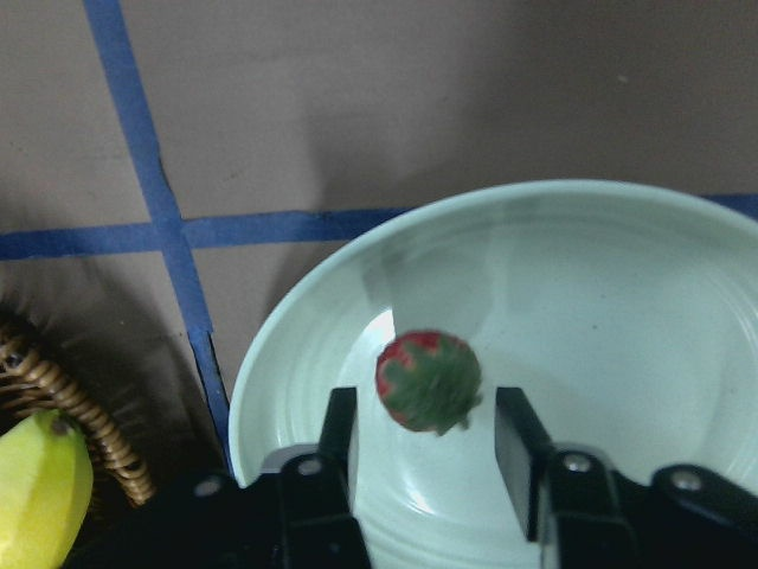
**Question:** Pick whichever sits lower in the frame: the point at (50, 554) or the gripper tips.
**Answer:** The point at (50, 554).

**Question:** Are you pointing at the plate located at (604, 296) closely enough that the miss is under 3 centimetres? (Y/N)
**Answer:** N.

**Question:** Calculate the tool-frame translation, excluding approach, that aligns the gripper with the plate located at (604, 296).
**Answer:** Right by 53 millimetres / up by 32 millimetres.

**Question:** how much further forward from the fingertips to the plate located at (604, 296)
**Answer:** 14 millimetres.

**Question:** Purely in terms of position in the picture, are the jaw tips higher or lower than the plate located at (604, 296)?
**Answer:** Lower.

